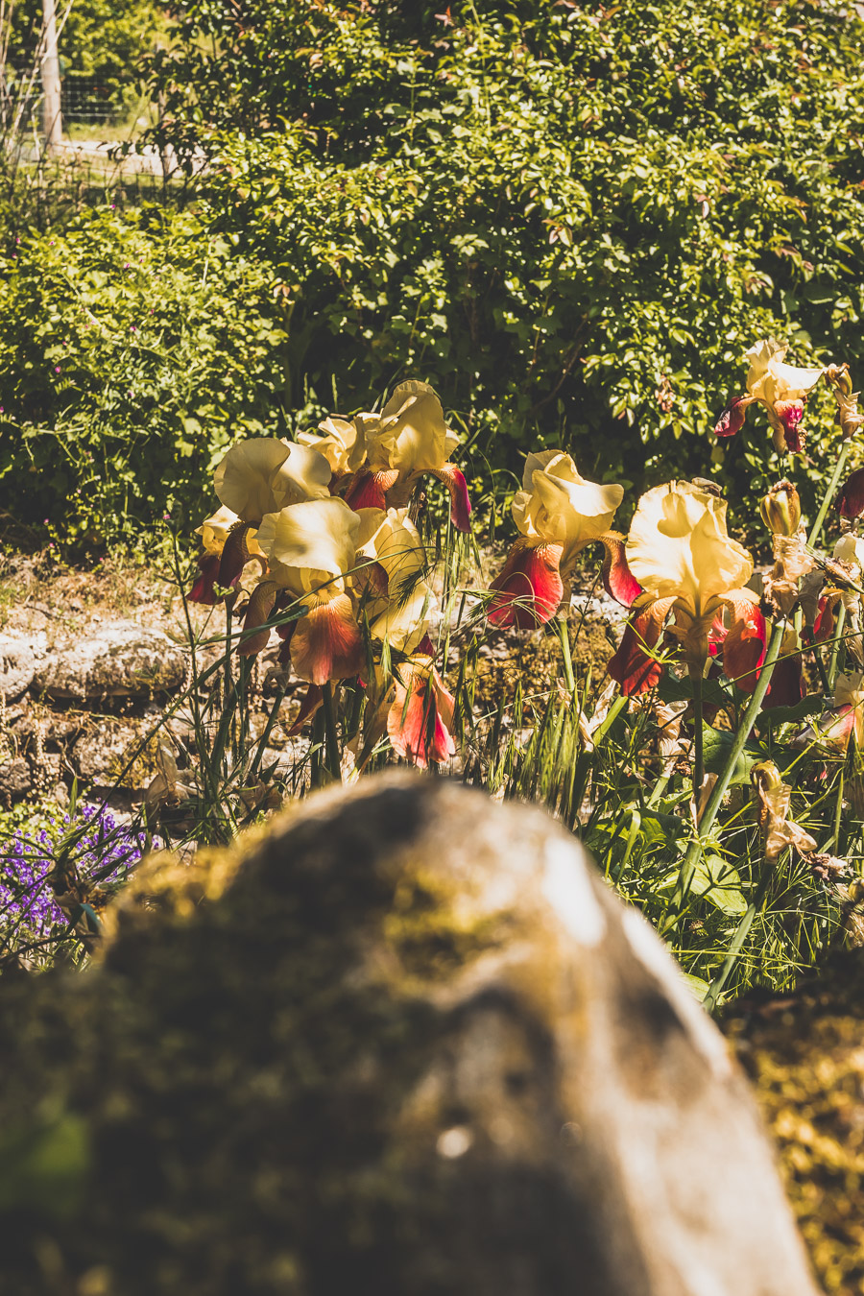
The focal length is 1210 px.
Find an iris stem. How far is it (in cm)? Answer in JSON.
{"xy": [727, 774], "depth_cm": 72.5}
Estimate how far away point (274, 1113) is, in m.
0.379
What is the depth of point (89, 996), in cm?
40.6
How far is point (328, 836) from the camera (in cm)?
43.2
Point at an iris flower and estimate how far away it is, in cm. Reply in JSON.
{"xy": [686, 588], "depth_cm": 75.6}
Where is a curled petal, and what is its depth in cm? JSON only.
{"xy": [640, 648], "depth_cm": 77.9}
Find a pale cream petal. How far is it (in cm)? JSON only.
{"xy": [685, 546], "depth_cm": 75.3}
